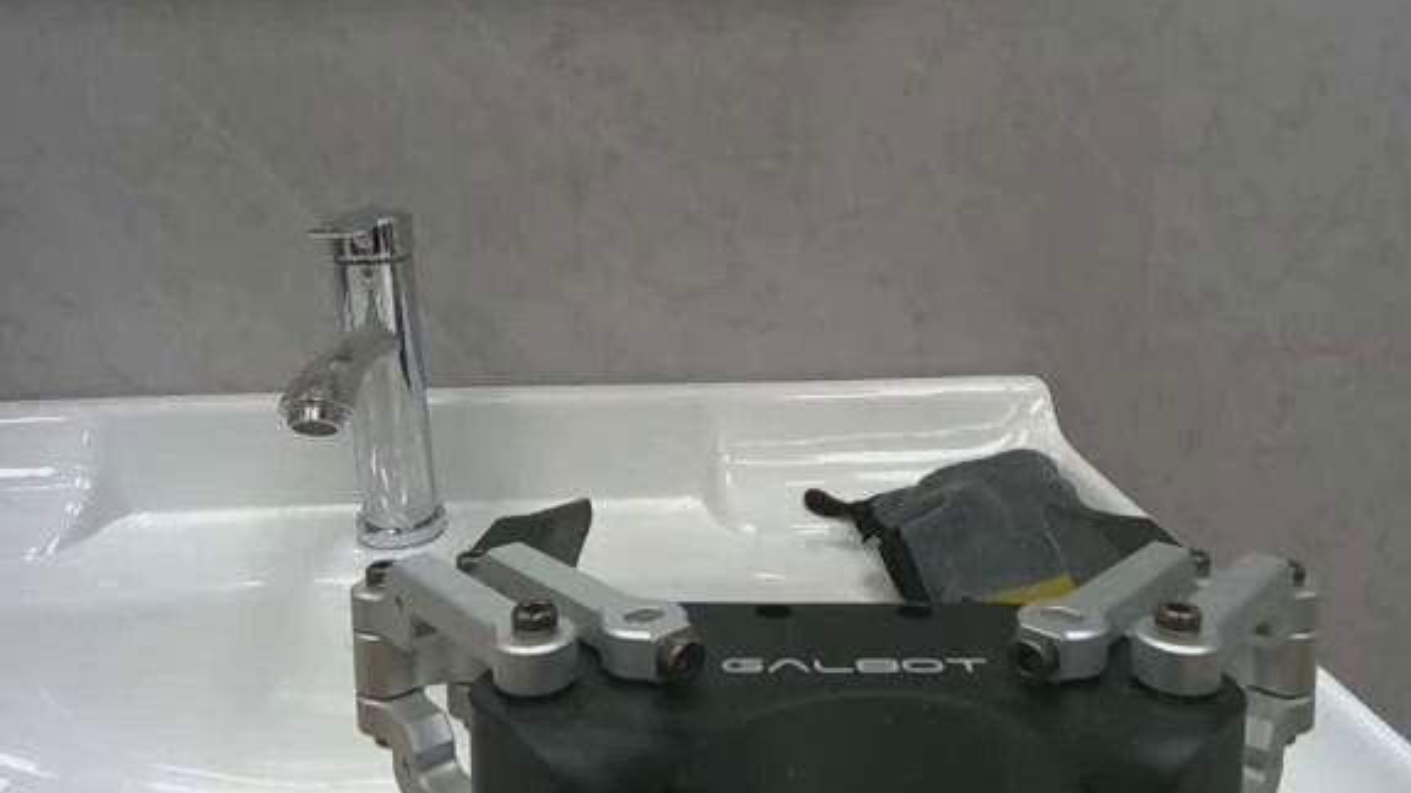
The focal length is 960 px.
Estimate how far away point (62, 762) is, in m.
0.479
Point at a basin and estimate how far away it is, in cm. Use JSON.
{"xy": [182, 560], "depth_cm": 52.9}
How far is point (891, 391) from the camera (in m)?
0.618
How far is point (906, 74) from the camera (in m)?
0.607
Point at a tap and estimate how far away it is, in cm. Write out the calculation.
Position in the image: (396, 502)
Endpoints: (334, 218), (372, 545)
Size in pixels = sqrt((372 - 334)^2 + (545 - 218)^2) = 329 px
Real size ≈ 18.8 cm
Depth = focal length * real size / size in pixels = 960 * 18.8 / 329 = 54.9 cm
